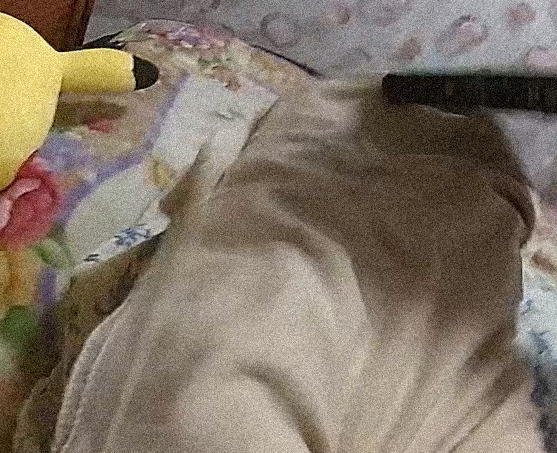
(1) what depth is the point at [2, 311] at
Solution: 425 millimetres.
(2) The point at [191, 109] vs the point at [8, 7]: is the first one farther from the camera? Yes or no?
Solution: Yes.
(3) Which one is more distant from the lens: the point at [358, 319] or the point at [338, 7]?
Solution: The point at [338, 7].
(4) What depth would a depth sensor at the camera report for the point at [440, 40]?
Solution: 1872 millimetres.
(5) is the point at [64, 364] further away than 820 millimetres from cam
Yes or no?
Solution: No.
